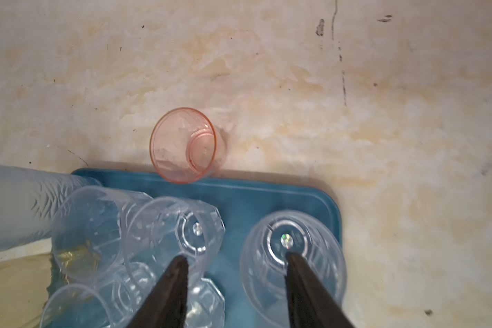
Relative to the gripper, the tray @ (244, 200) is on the right.
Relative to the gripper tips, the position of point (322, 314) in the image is lower.
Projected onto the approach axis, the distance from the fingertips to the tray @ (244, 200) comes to 170 mm.
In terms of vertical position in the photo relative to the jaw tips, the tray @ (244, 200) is further up.
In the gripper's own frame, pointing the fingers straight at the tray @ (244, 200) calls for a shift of 12 mm right and 103 mm down.
